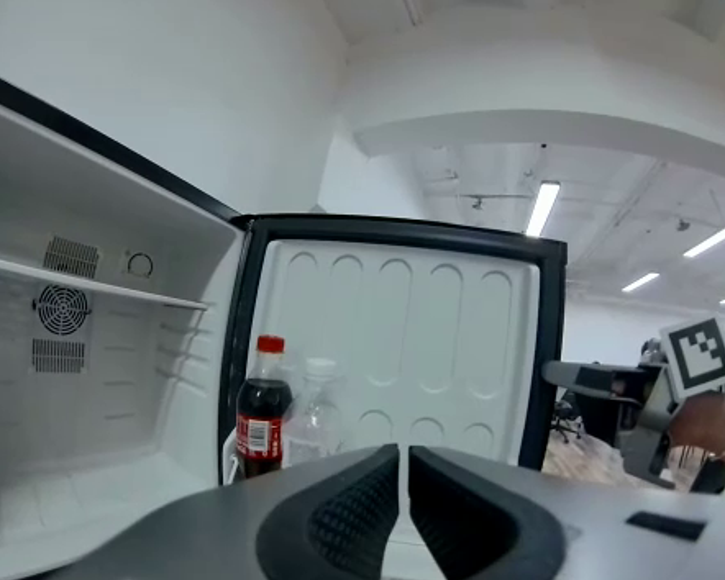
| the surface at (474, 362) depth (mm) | 225 |
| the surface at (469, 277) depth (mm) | 246 |
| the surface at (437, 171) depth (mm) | 2697 |
